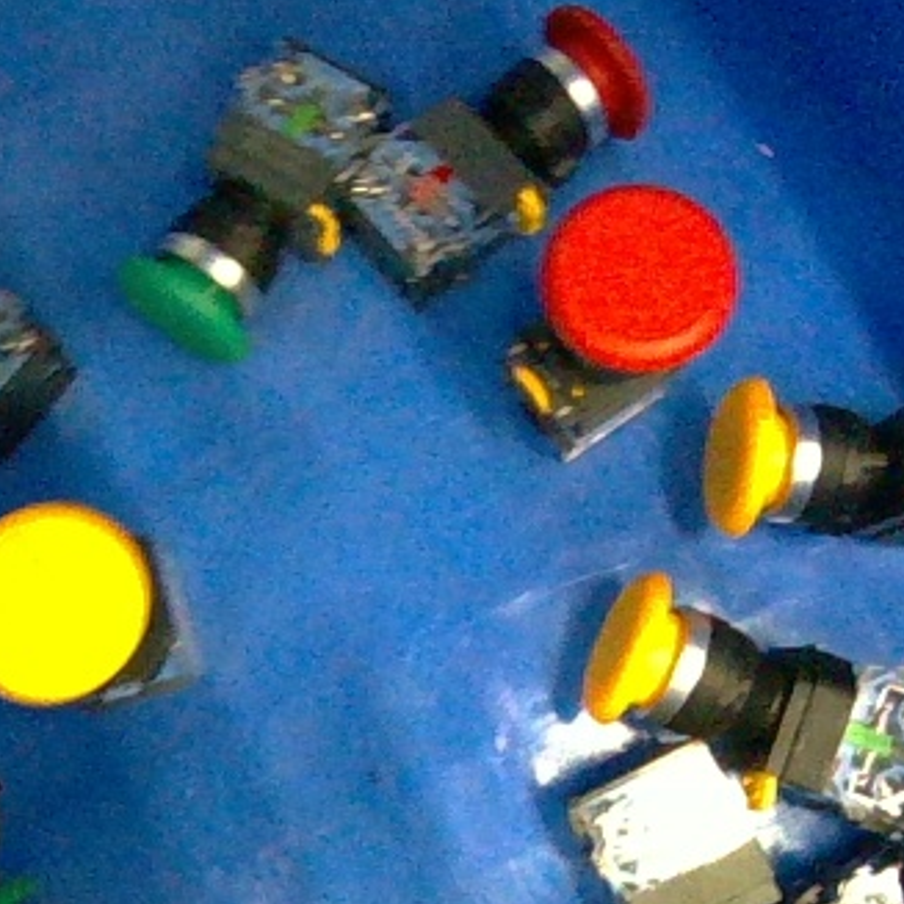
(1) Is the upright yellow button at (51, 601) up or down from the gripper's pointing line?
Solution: Down
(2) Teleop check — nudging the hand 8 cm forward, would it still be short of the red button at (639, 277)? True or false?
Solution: True
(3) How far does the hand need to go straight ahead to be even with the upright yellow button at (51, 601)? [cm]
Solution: 9.7 cm
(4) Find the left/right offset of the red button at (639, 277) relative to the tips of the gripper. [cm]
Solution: 5.0 cm right
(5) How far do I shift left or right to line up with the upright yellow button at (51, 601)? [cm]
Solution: 6.4 cm left
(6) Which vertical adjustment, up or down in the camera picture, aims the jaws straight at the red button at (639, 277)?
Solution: Up
